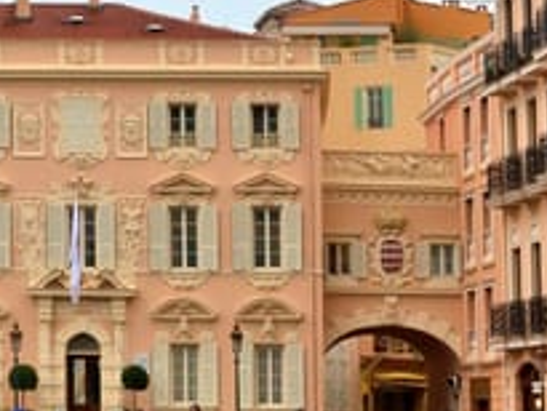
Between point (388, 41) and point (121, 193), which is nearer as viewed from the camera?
point (121, 193)

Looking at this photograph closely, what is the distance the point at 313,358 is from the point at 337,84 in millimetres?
13271

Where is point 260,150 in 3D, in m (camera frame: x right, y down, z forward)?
(-0.32, -1.26, 59.51)

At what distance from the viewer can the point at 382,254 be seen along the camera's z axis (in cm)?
6092

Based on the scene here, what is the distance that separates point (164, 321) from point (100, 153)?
13.6 ft

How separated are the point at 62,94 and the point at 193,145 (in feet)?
10.6

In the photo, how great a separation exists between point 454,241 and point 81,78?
31.5 feet

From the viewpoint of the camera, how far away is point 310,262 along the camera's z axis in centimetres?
5919

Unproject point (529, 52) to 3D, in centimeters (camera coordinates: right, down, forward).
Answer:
(510, -309, 5264)

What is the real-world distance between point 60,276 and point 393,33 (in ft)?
67.3

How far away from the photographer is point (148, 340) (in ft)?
192

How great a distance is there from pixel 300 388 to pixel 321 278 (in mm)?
2565

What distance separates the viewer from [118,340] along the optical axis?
2297 inches

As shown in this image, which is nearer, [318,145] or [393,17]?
[318,145]

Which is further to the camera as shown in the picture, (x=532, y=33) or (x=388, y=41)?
(x=388, y=41)

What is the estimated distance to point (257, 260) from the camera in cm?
5932

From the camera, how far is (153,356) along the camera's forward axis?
191ft

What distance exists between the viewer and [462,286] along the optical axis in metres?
60.2

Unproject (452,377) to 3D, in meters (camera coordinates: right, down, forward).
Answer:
(4.24, 4.13, 62.63)

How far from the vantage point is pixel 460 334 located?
2379 inches

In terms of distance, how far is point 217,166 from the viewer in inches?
2339
